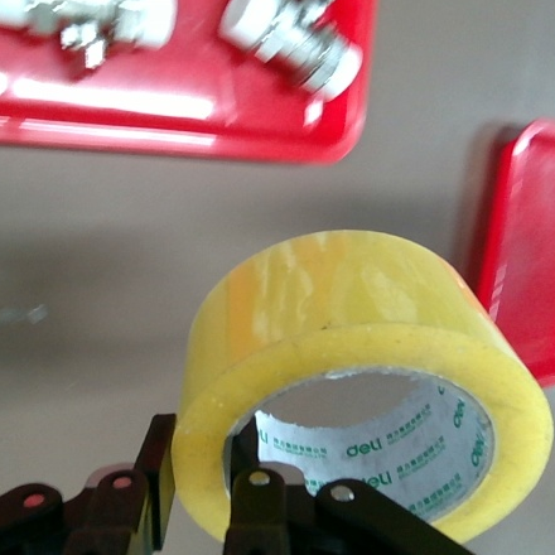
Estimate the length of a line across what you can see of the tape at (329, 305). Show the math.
Actual size: about 9.5 cm
Edge pixels: (185, 384), (539, 387)
Size in pixels = sqrt((539 - 185)^2 + (387 - 384)^2) = 354 px
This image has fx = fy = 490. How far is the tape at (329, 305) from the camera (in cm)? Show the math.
Distance from the camera = focal length * actual size / size in pixels = 490 * 9.5 / 354 = 13.1 cm
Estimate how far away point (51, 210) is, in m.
0.335
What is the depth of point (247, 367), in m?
0.123
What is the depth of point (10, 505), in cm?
10.7
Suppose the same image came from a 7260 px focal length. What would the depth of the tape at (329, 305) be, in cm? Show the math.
Distance from the camera = focal length * actual size / size in pixels = 7260 * 9.5 / 354 = 194.8 cm
